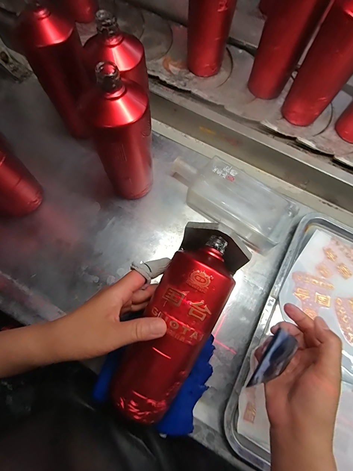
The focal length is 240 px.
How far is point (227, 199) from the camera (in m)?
0.39
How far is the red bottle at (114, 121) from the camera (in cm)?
34.5
